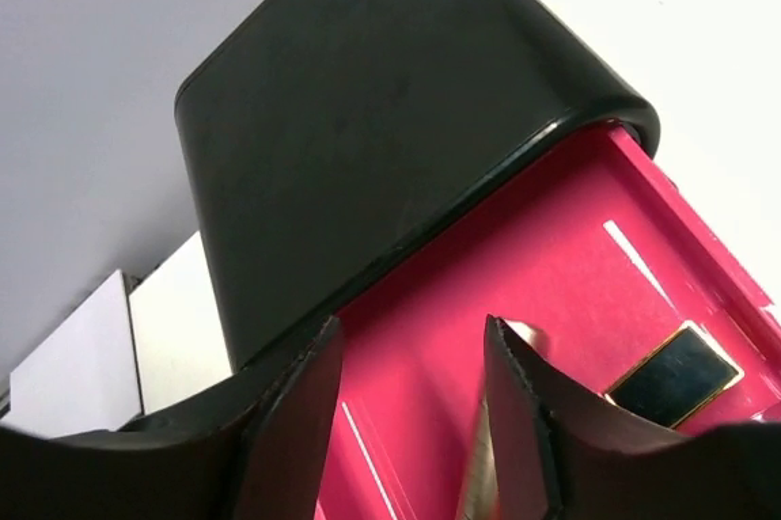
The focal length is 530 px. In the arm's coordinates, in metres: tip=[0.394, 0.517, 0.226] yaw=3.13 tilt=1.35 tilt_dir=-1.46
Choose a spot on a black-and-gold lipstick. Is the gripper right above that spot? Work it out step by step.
Black-and-gold lipstick: pixel (671, 375)
Spot straight below the gripper: (437, 344)
Offset right in the image ≈ 0.060 m
Offset up in the image ≈ -0.007 m
Image right, in the arm's axes = (cos(yaw), sin(yaw)) = (cos(3.13), sin(3.13)) = (-1.000, 0.012)
Image up, in the arm's axes = (-sin(yaw), cos(yaw)) = (-0.012, -1.000)
Move = offset right × image right + offset up × image up = 0.060 × (-1.000, 0.012) + (-0.007) × (-0.012, -1.000) = (-0.060, 0.008) m
Goal = tip + move = (0.394, 0.517) + (-0.060, 0.008) = (0.334, 0.525) m
Length of the move = √((-0.060)² + 0.008²) = 0.061 m
Lined up (within 0.02 m)? 0.061 ≥ 0.02, so no
